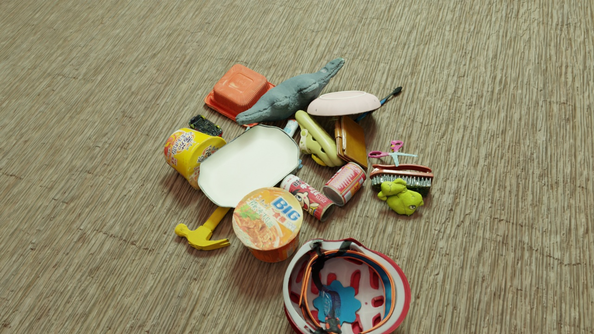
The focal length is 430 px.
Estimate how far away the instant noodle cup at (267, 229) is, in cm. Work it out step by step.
Edge pixels: (267, 187), (267, 262)
True size across the view ≈ 16.7 cm
Apparent size = 262 - 187 = 75 px
Depth = focal length · true size / apparent size = 430 · 16.7 / 75 = 95.7 cm
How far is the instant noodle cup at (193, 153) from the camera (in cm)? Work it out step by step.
Edge pixels: (220, 136), (191, 186)
True size across the view ≈ 14.3 cm
Apparent size = √((220 - 191)² + (186 - 136)²) = 58 px
Depth = focal length · true size / apparent size = 430 · 14.3 / 58 = 106.0 cm
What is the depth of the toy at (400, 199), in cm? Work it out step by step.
Edge pixels: (381, 182), (414, 211)
True size across the view ≈ 10.1 cm
Apparent size = √((414 - 381)² + (211 - 182)²) = 44 px
Depth = focal length · true size / apparent size = 430 · 10.1 / 44 = 98.7 cm
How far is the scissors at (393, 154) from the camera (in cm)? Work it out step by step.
Edge pixels: (368, 155), (417, 156)
True size across the view ≈ 12.3 cm
Apparent size = √((417 - 368)² + (156 - 155)²) = 49 px
Depth = focal length · true size / apparent size = 430 · 12.3 / 49 = 107.9 cm
